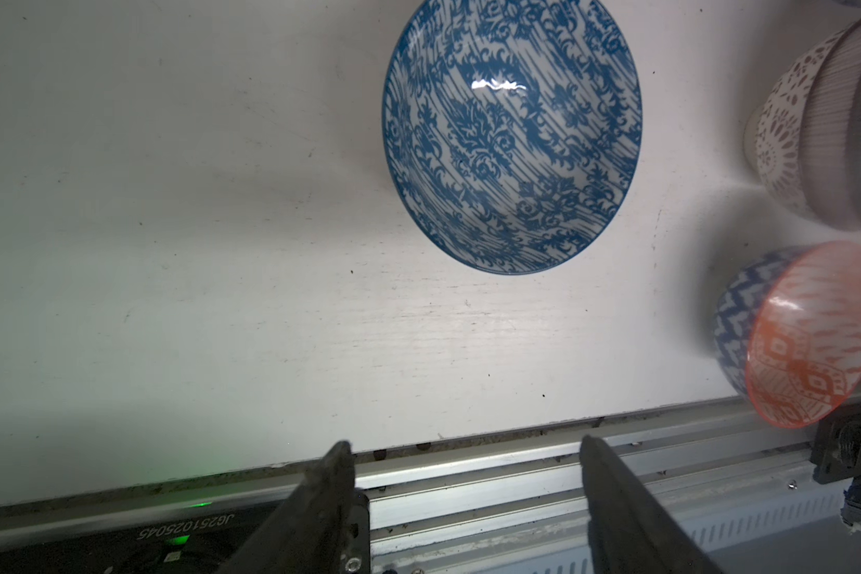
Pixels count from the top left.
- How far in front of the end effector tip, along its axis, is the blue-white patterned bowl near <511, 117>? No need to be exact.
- Approx. 14 cm.
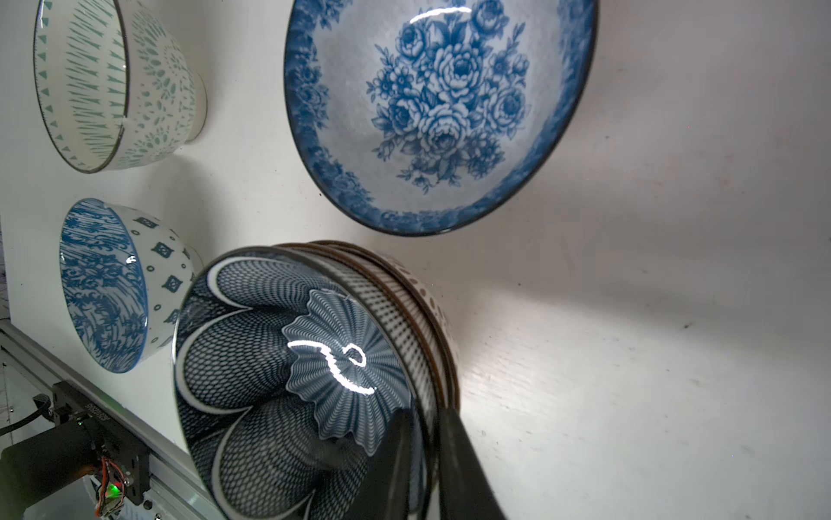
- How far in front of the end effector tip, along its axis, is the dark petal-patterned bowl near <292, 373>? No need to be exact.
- Approx. 5 cm.
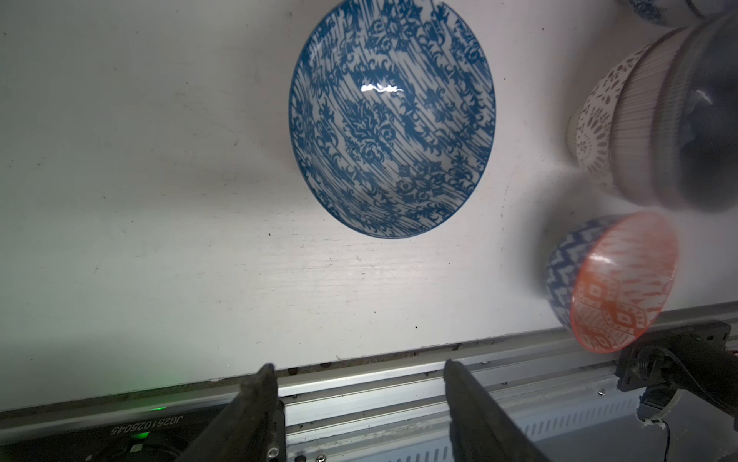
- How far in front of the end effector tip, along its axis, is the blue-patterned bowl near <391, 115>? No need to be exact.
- Approx. 13 cm.
